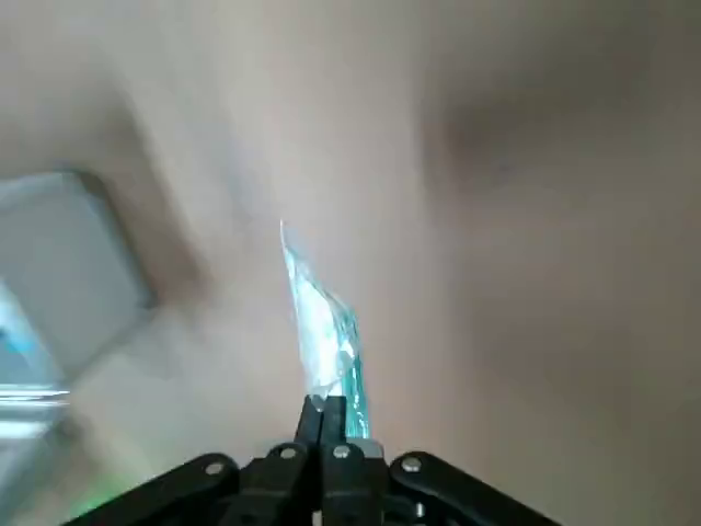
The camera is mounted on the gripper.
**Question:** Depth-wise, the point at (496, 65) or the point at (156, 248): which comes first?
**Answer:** the point at (496, 65)

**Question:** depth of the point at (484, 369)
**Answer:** approximately 37.0 centimetres

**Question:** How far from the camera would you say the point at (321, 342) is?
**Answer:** approximately 17.3 centimetres

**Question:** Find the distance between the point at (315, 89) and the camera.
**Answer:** approximately 29.4 centimetres

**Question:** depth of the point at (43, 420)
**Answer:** approximately 32.8 centimetres

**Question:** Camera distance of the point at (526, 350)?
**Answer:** approximately 34.9 centimetres

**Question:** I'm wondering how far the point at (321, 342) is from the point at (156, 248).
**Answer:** approximately 29.1 centimetres

